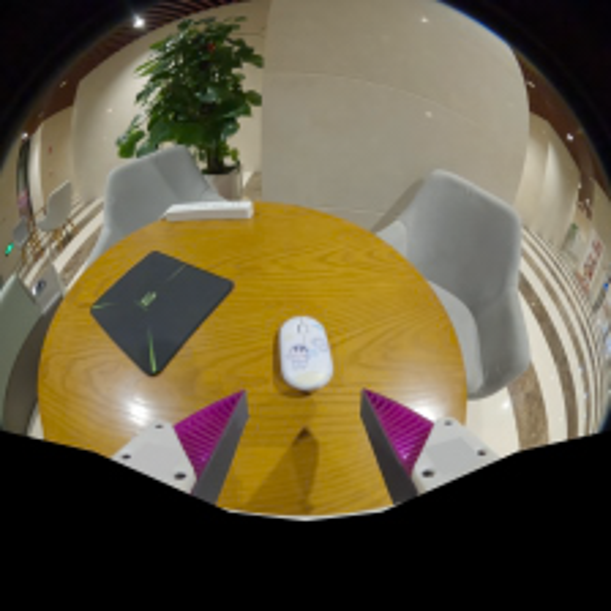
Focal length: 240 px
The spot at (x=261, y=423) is 0.0 centimeters above the table.
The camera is 26.2 centimeters above the table.
